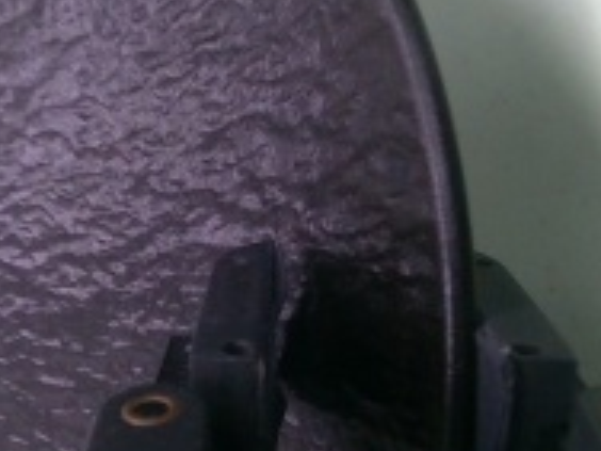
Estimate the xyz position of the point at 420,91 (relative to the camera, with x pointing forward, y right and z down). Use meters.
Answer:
(0.082, 0.014, -0.015)

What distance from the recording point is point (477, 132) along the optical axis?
0.370 ft

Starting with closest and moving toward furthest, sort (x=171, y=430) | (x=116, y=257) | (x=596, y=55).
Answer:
(x=171, y=430) < (x=596, y=55) < (x=116, y=257)

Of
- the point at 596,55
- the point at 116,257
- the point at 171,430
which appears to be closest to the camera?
the point at 171,430

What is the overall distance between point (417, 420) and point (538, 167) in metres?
0.047

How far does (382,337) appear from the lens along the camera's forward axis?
0.275 ft

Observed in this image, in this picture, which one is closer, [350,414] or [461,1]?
[350,414]

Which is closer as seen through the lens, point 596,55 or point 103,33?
point 596,55

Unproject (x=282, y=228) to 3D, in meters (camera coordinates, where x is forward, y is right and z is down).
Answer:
(0.097, -0.002, 0.001)

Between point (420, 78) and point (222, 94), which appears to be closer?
point (420, 78)

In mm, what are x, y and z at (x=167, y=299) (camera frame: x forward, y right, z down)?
(117, -23, 13)

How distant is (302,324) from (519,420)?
3.1 cm

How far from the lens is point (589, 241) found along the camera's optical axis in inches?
3.99

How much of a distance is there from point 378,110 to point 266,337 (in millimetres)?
31

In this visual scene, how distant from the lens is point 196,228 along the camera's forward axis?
112 millimetres

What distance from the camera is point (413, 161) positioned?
0.268ft

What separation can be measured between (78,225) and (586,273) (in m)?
0.098

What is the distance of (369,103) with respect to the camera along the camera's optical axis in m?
0.088

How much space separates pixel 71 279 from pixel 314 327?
2.87 inches

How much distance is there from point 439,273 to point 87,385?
86mm

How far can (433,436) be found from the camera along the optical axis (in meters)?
0.078

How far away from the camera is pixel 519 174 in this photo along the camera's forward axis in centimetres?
10.8

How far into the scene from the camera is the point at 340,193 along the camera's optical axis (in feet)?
0.297
